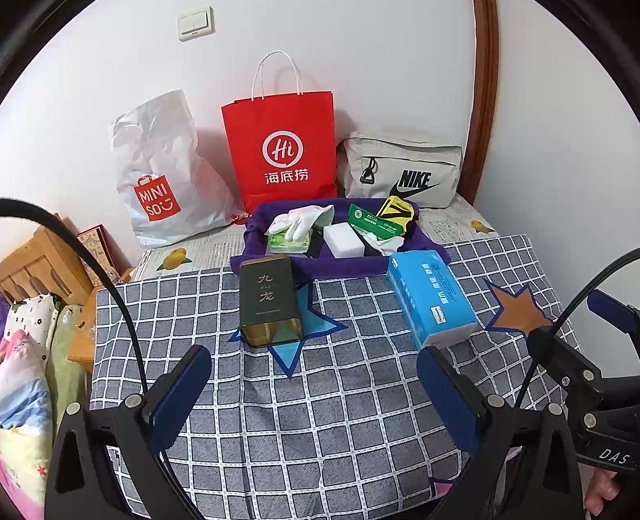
what is distance of the white sponge block @ column 344, row 241 to the camera
Give it in centimeters. No need to be exact.
45
In this image, which is closer: the red paper bag @ column 280, row 152 or the blue tissue pack @ column 430, row 301?
blue tissue pack
Is it the dark green tin @ column 269, row 305 or the green wipes pack @ column 288, row 244 that's farther from the camera?
green wipes pack
In terms of distance from the camera, does the grey Nike bag @ column 402, row 176 exceed the white Miniso bag @ column 161, row 174?
Yes
What distance is there between the white sponge block @ column 344, row 241 and the red paper bag @ column 280, row 152 in centimeters? No need to be exact.
24
What's the distance from my viewpoint to the green packet @ column 373, row 222 in centimeters? No need to be exact.
49
What's the depth to the purple cloth tray @ column 339, row 269 in centimeters? No need to be exact.
41
